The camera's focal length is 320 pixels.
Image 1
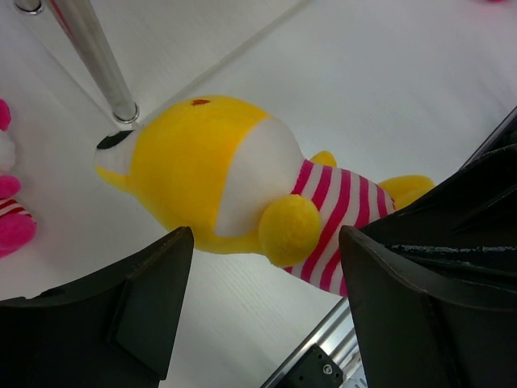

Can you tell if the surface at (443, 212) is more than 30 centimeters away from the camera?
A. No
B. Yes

A. No

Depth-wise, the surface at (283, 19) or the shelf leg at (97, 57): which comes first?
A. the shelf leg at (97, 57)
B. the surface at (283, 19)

A. the shelf leg at (97, 57)

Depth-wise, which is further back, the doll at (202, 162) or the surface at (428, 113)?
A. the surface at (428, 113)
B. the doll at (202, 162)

A. the surface at (428, 113)

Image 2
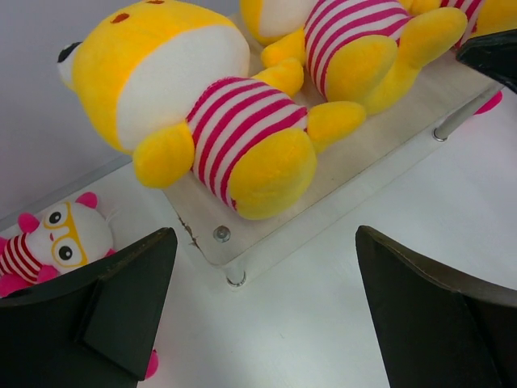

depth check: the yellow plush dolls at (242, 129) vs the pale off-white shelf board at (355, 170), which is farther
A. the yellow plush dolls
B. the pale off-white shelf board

B. the pale off-white shelf board

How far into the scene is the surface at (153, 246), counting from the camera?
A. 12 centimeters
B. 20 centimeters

A. 12 centimeters

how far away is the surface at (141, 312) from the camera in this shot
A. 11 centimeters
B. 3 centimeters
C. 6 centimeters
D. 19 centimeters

A. 11 centimeters

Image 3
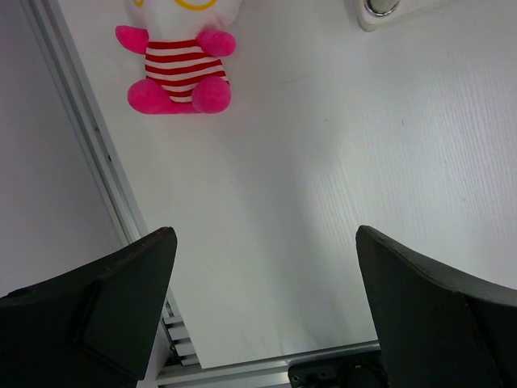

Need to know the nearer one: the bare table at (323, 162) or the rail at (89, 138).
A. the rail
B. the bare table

B. the bare table

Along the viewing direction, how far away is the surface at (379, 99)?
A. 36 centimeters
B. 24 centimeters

A. 36 centimeters

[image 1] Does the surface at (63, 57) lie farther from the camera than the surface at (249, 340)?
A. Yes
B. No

B. No

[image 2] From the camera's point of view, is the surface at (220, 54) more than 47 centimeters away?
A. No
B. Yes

A. No

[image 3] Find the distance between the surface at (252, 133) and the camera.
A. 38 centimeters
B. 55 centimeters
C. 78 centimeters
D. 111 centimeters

A. 38 centimeters

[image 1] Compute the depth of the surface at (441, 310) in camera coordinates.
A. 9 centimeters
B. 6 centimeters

B. 6 centimeters

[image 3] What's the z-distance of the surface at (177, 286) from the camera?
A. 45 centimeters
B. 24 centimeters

A. 45 centimeters

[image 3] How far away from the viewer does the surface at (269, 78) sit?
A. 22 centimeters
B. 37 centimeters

B. 37 centimeters

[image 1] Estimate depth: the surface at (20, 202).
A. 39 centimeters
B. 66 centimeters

A. 39 centimeters

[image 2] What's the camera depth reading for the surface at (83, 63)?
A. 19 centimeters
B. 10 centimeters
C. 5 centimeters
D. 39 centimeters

A. 19 centimeters

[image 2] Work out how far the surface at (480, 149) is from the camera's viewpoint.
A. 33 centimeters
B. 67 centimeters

B. 67 centimeters

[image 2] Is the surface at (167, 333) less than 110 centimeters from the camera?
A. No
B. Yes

B. Yes

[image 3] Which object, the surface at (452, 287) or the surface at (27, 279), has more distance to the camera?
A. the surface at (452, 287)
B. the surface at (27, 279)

B. the surface at (27, 279)

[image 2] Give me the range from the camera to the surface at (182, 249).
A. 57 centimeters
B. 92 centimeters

A. 57 centimeters

